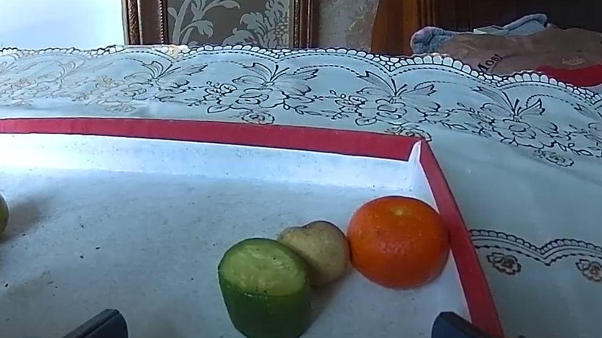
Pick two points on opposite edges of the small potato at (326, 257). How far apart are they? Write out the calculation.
Physical span ≈ 2.6 cm
Endpoints: (301, 225), (342, 276)
Apparent span = √((342 − 301)² + (276 − 225)²) = 65 px
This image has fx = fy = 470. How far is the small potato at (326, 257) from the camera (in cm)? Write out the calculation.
Depth = focal length × physical span ÷ apparent span = 470 × 2.6 ÷ 65 = 18.8 cm
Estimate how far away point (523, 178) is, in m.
0.282
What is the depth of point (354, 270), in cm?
20.3
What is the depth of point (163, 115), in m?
0.364
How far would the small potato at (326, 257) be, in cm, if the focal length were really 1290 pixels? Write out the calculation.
Depth = focal length × physical span ÷ apparent span = 1290 × 2.6 ÷ 65 = 51.6 cm
